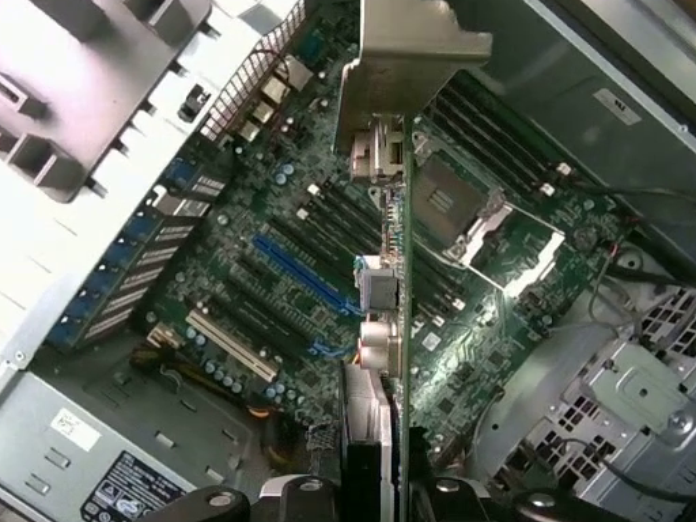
### Which is nearer in depth, the motherboard @ (311, 230) or the silver bracket @ (415, 38)?
The silver bracket.

### As seen in the photo, which lies farther from the camera: the gpu @ (398, 298) or the point at (219, 220)?
The point at (219, 220).

### Which sits in front relative to the camera, the point at (533, 505) or the point at (386, 437)?
The point at (533, 505).

### Say which is more distant from the camera: the point at (519, 321) or the point at (91, 439).
The point at (519, 321).

### Between the point at (93, 408) and the point at (162, 343), which is at greater depth?
The point at (162, 343).

### The gpu @ (398, 298) and the silver bracket @ (415, 38): distance? Measure in mm.
62 millimeters.

